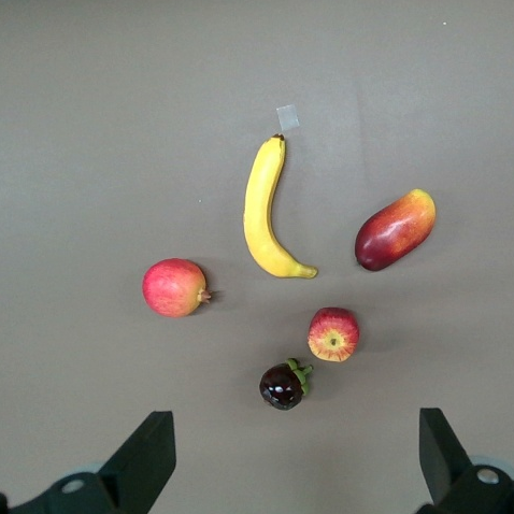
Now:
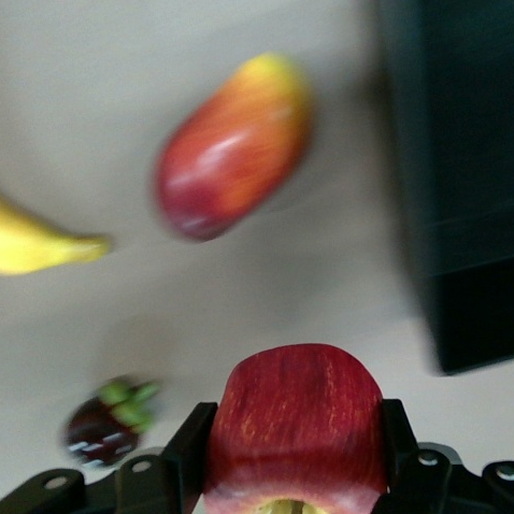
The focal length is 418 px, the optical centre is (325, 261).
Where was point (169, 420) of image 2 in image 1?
[311, 401]
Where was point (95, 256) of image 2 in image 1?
[312, 276]
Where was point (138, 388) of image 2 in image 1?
[303, 368]
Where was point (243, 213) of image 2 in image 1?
[398, 256]
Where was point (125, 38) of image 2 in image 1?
[355, 178]
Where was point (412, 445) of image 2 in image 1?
on the gripper
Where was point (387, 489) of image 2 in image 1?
on the gripper
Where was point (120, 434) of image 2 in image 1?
[292, 389]
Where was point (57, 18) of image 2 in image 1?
[331, 169]
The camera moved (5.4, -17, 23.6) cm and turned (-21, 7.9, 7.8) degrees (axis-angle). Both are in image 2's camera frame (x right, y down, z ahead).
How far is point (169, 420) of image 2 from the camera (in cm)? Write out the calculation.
Match in image 1: (311, 401)
Lens distortion: small
Without the rotation = (311, 401) rotated by (21, -7.9, -7.8) degrees = (263, 248)
Disparity in y = 248 − 420 = -172 px
Pixels from centre = 248 − 261 = -13 px
Depth = (focal length × move down − pixels from centre × move ahead) / disparity = (418 × (-17) − (-13) × 23.6) / (-172) = (-7106 − (-306.8)) / (-172) = -6799.2 / (-172) = 39.5 cm
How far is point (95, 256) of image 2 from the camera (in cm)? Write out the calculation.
Match in image 1: (312, 276)
Lens distortion: small
Without the rotation = (312, 276) rotated by (21, -7.9, -7.8) degrees = (242, 123)
Disparity in x = 242 − 95 = 147 px
Pixels from centre = 242 − 325 = -83 px
Depth = (focal length × move right − pixels from centre × move ahead) / disparity = (418 × 5.4 − (-83) × 23.6) / 147 = (2257.2 − (-1958.8)) / 147 = 4216 / 147 = 28.7 cm
